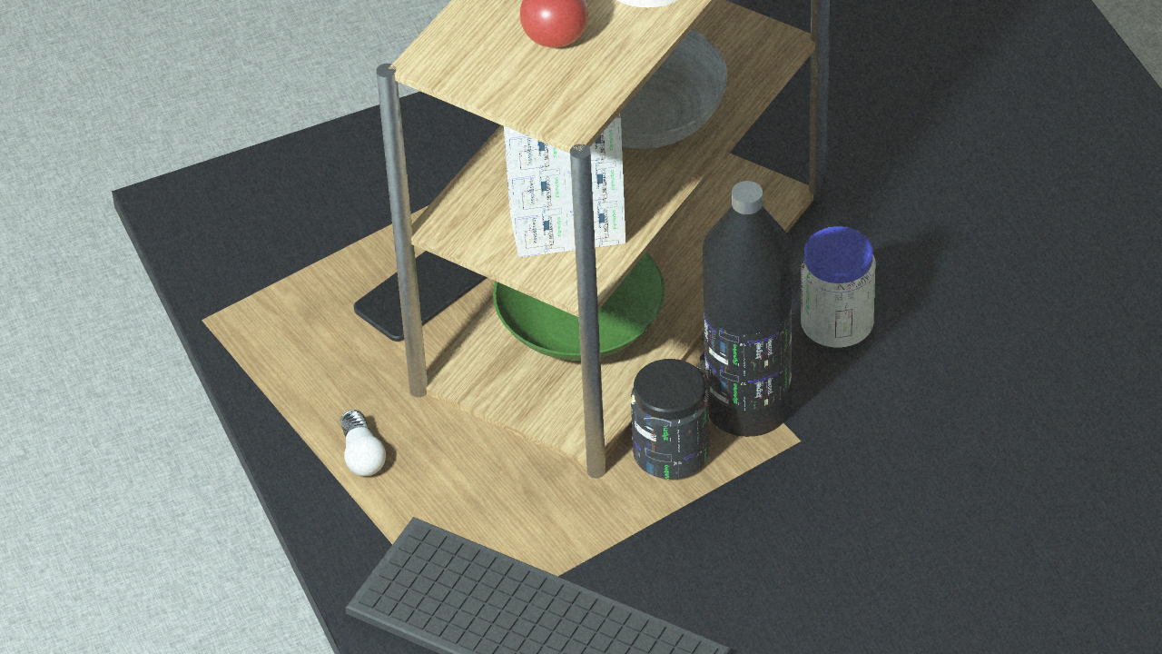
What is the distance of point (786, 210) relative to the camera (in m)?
4.03

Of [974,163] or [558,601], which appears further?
[974,163]

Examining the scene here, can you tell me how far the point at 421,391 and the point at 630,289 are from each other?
0.819 ft

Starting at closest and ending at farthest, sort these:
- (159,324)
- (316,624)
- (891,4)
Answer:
(891,4), (316,624), (159,324)

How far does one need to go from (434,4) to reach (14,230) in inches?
27.78

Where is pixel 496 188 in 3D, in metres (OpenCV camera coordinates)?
(-0.085, -0.138, 3.752)

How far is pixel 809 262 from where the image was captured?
12.581 feet

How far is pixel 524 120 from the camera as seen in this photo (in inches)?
137.63

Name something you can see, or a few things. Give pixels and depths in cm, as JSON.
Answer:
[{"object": "keyboard", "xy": [502, 605], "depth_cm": 366.8}, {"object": "jar", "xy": [670, 419], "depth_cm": 372.1}]

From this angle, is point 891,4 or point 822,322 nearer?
point 822,322

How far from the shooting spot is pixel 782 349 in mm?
3753

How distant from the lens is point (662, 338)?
391.0cm

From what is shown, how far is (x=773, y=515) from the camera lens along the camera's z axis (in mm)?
3755

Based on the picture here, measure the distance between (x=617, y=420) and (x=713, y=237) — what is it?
0.866 feet

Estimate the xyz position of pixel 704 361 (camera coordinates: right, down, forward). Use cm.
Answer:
(12.8, 3.5, 388.9)

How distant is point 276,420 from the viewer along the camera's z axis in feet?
12.68

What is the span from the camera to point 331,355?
3922 mm

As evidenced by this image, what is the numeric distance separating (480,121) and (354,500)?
55.6cm
